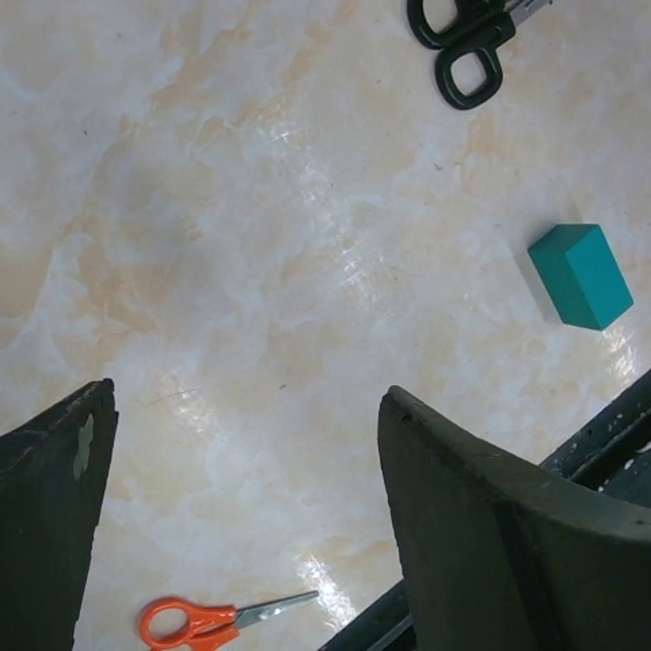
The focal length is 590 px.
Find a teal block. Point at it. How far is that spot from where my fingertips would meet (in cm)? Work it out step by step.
Where the fingertips would meet: pixel (241, 401), depth ~ 14.9 cm
Teal block: pixel (573, 258), depth ~ 28.5 cm
Forward = object depth - fingertip depth = 28.5 - 14.9 = 13.6 cm
Right of the fingertips ~ 16.2 cm
Down from the fingertips ~ -5.2 cm
Distance = sqrt(forward**2 + right**2 + down**2) = sqrt(13.6**2 + 16.2**2 + (-5.2)**2) = 21.8 cm
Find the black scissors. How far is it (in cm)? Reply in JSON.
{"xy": [469, 33], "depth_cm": 27.3}
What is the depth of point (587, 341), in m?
0.327
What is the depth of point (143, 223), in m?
0.247
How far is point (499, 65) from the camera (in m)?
0.279
